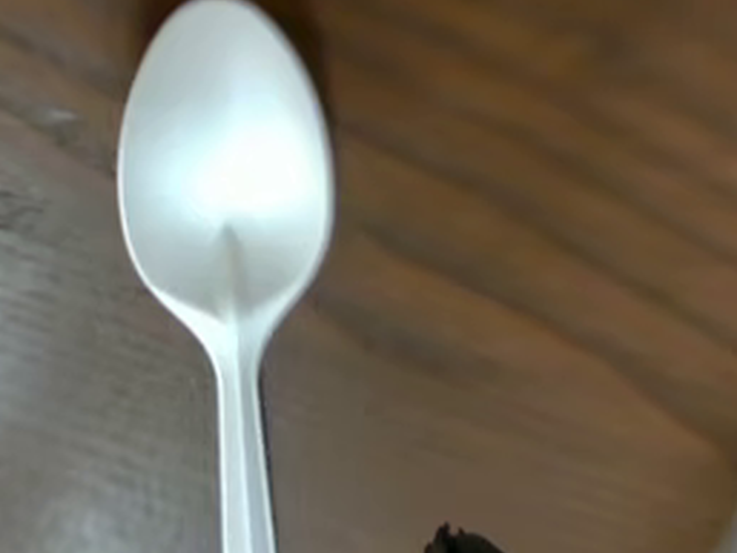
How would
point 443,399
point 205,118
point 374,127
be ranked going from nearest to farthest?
point 205,118
point 374,127
point 443,399

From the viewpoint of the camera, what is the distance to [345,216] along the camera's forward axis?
17.9 centimetres

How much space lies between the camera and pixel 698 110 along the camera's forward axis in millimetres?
187

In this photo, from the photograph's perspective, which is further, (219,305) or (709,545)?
(709,545)

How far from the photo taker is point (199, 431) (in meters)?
0.188

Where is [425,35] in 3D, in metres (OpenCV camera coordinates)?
(0.010, -0.043, 0.171)

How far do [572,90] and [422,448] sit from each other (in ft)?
0.254

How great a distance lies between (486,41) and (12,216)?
9.2cm

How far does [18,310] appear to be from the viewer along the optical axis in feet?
0.563

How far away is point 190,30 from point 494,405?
9.9 centimetres

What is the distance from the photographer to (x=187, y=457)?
19.0 cm

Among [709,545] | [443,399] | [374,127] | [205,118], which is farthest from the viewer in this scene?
[709,545]

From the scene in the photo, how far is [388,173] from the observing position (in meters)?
0.178

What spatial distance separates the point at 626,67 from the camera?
18.1 centimetres

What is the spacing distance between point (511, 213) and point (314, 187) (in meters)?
0.042

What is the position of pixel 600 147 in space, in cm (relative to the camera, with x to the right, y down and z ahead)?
(4.2, -2.4, 18.5)

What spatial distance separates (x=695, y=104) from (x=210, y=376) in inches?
4.13

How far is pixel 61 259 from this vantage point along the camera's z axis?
170 millimetres

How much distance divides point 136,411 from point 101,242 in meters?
0.037

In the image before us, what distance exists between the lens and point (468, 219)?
0.606 feet

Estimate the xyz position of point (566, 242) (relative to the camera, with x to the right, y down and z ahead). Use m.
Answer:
(0.037, -0.007, 0.191)

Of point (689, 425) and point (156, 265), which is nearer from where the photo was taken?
point (156, 265)

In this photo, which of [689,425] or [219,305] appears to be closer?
[219,305]
